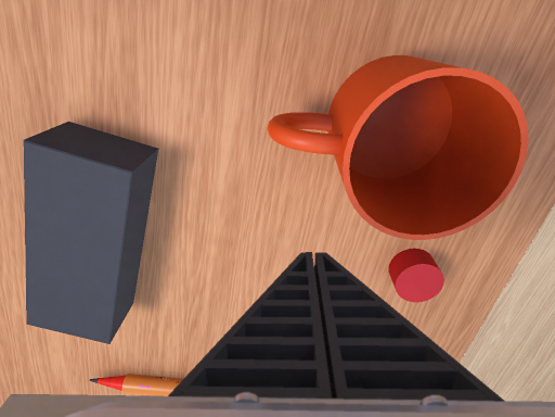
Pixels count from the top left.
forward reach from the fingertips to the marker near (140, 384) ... 11.4 centimeters
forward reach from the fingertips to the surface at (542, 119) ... 12.5 centimeters
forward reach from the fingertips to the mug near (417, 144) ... 12.2 centimeters
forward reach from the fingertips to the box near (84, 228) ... 8.3 centimeters
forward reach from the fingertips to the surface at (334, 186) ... 12.7 centimeters
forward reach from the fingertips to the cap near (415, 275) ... 10.5 centimeters
